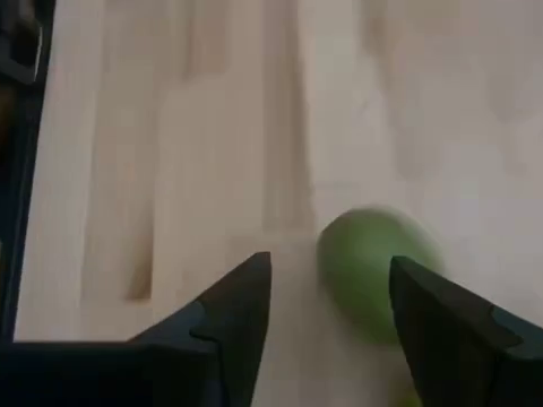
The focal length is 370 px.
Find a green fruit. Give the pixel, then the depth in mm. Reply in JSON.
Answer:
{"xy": [367, 271], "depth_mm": 138}

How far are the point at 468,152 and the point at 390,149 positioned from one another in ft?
0.124

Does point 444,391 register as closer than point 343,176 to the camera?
Yes

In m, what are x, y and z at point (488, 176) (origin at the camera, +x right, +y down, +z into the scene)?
(0.104, -0.013, 0.169)

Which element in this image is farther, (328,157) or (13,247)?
(13,247)

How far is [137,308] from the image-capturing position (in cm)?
21.0

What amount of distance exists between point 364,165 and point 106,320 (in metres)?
0.169

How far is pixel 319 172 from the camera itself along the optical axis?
0.195 metres

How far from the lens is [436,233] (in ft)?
0.557

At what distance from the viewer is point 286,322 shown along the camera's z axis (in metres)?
0.182

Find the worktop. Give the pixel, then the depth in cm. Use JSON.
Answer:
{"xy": [479, 135], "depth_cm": 17.5}

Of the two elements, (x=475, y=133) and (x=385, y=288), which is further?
(x=475, y=133)

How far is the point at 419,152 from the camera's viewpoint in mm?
181

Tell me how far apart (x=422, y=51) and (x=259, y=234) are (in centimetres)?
13.3

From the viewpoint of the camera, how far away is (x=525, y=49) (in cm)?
17.7

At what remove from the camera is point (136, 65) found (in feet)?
0.829

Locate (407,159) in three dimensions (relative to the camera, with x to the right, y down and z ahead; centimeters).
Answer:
(7.0, -2.2, 18.2)

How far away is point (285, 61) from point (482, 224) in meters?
0.141

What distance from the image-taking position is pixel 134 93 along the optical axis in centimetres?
24.7
